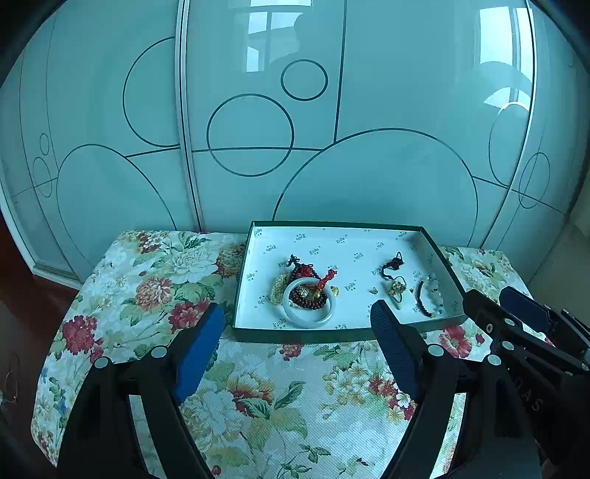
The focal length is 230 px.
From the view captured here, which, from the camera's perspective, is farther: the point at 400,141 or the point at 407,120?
the point at 400,141

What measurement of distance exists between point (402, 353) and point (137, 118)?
49.9 centimetres

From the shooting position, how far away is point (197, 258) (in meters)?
0.360

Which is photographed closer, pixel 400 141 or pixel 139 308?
pixel 139 308

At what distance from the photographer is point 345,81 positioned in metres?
0.278

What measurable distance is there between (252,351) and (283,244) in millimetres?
200

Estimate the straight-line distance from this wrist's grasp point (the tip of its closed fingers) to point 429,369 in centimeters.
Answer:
8.4

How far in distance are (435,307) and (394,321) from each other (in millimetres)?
271

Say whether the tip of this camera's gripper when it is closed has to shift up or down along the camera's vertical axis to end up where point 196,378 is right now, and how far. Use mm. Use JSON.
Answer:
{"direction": "down", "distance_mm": 19}

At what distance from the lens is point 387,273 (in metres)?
0.352

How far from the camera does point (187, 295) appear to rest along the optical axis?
0.297 meters

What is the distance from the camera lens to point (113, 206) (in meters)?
0.414

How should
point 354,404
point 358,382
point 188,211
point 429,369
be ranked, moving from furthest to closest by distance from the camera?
point 188,211 > point 358,382 > point 354,404 > point 429,369

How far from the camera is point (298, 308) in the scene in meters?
0.292

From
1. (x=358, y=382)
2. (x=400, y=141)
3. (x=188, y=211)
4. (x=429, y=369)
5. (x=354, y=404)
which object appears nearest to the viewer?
(x=429, y=369)

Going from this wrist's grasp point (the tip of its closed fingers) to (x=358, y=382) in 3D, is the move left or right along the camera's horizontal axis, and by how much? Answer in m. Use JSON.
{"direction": "right", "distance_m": 0.069}

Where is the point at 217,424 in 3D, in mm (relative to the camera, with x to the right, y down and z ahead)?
(-83, 183, 168)

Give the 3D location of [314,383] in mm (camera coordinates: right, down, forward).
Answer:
(19, 151, 216)

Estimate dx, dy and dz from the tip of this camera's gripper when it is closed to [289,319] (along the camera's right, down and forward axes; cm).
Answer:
(-1.0, 5.9, 14.9)

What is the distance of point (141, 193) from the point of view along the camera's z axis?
400 mm

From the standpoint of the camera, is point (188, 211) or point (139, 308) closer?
point (139, 308)

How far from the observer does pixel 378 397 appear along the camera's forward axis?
0.653 ft

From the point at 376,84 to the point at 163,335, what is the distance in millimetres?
482

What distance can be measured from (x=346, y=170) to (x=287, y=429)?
392mm

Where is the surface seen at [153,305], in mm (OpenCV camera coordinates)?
(-211, 86, 276)

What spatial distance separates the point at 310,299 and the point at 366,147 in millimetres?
266

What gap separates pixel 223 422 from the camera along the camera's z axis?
17.0 centimetres
